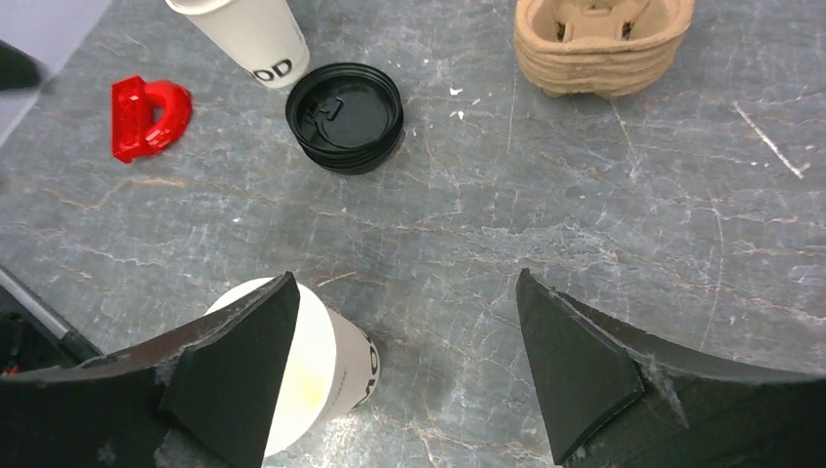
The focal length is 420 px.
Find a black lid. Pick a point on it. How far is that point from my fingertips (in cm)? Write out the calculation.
Where the fingertips would meet: pixel (406, 283), depth ≈ 15.0 cm
Black lid: pixel (345, 116), depth ≈ 34.8 cm
Ahead = object depth − fingertip depth = 34.8 − 15.0 = 19.8 cm
Right of the fingertips ≈ -5.3 cm
Down from the fingertips ≈ -11.5 cm
Straight-line distance = √(ahead² + right² + down²) = √(19.8² + (-5.3)² + (-11.5)²) = 23.5 cm
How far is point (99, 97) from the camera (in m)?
0.49
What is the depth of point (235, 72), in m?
0.45
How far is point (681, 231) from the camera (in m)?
0.29
